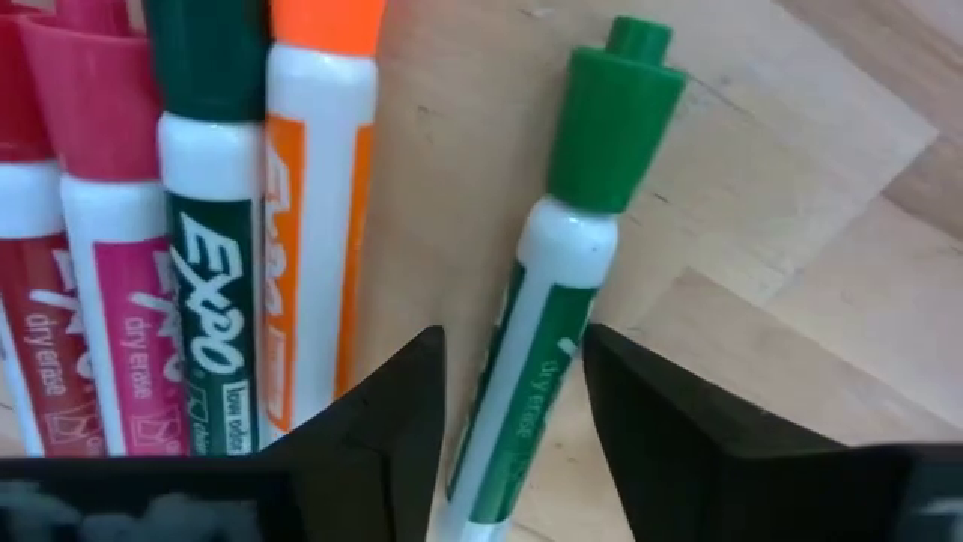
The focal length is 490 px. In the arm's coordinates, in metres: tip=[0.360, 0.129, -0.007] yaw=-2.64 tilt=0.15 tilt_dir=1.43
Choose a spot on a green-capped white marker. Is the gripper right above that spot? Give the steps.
Green-capped white marker: at (549, 286)
Spot straight below the gripper: (525, 351)
Gap right in the picture ~ 0.003 m
Gap up in the picture ~ 0.022 m
Picture right, in the arm's axes = (cos(yaw), sin(yaw)) = (cos(-2.64), sin(-2.64)) = (-0.877, -0.481)
Picture up, in the arm's axes = (-sin(yaw), cos(yaw)) = (0.481, -0.877)
Move = gap right * picture right + gap up * picture up = 0.003 * (-0.877, -0.481) + 0.022 * (0.481, -0.877) = (0.008, -0.021) m
Target = tip + move = (0.360, 0.129) + (0.008, -0.021) = (0.368, 0.108) m
Distance to move = sqrt(0.008**2 + (-0.021)**2) = 0.022 m
Lined up (within 0.02 m)? 0.022 >= 0.02, so no
